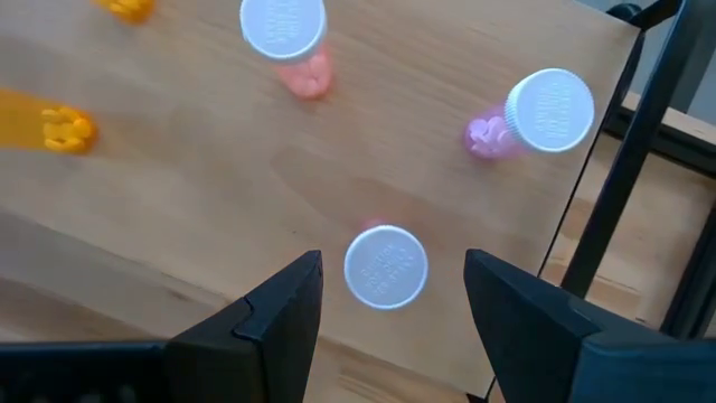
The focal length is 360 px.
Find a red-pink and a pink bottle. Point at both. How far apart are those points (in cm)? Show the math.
Red-pink: pixel (284, 27), depth: about 11.1 cm
Pink bottle: pixel (546, 110), depth: about 11.3 cm
Offset across the image: about 8.5 cm
Depth offset = 11.3 - 11.1 = 0.2 cm
Total distance = sqrt(offset across the image^2 + depth offset^2) = sqrt(8.5^2 + 0.2^2) = 8.5 cm
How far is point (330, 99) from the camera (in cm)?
17.5
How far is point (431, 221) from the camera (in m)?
0.176
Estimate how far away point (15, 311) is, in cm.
32.2
